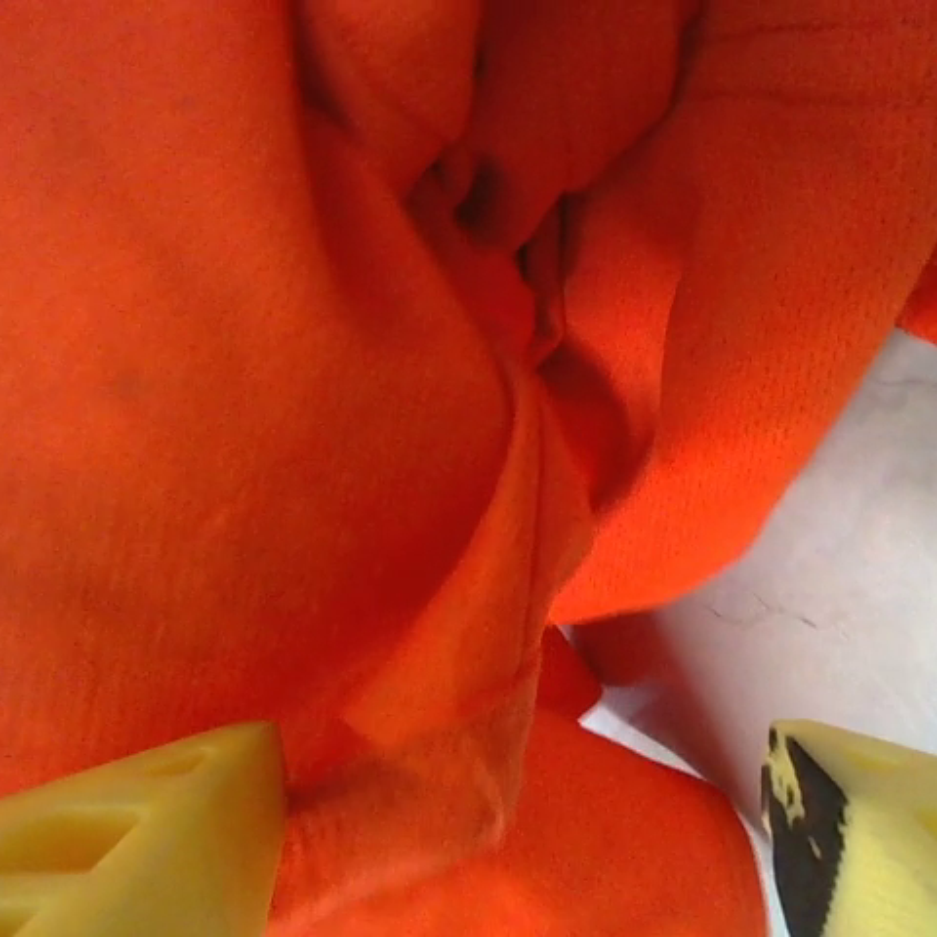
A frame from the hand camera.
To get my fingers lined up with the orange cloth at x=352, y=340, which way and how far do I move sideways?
20 mm to the left

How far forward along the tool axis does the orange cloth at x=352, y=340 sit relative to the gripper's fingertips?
Around 17 mm

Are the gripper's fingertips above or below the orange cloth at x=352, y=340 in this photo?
Below

